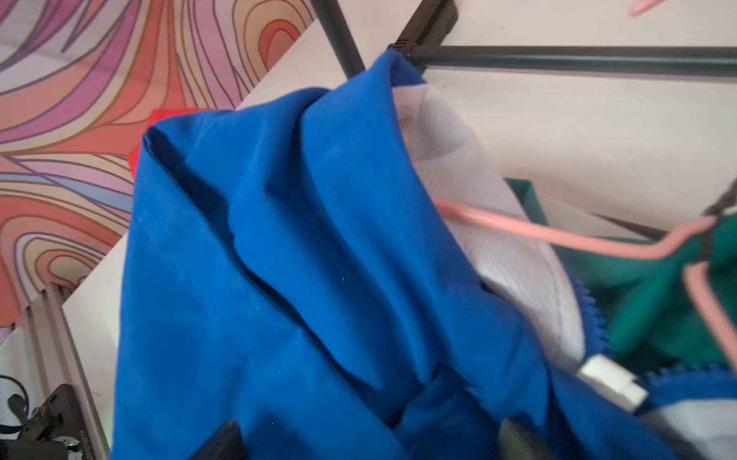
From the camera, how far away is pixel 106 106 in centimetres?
50.6

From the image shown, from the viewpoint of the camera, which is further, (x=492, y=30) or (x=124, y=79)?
(x=124, y=79)

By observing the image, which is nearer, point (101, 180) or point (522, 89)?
point (522, 89)

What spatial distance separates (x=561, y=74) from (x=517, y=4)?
143mm

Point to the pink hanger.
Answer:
(555, 233)

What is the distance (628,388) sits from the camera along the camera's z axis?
0.089 m

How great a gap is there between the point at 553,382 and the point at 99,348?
0.510m

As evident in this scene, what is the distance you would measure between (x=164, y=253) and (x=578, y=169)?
1.002ft

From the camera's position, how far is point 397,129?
10.2 cm

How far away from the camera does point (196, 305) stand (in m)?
0.123

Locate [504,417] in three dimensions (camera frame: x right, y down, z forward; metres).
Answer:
(0.038, 0.050, 0.090)

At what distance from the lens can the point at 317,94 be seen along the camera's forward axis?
130 mm

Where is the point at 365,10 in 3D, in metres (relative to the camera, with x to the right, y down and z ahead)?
(-0.005, -0.334, 0.562)

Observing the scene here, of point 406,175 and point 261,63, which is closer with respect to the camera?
point 406,175

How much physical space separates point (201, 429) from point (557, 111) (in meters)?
0.358

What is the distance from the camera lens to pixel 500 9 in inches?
16.95

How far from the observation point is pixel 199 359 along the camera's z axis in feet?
0.378

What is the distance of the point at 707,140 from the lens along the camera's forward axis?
10.00 inches
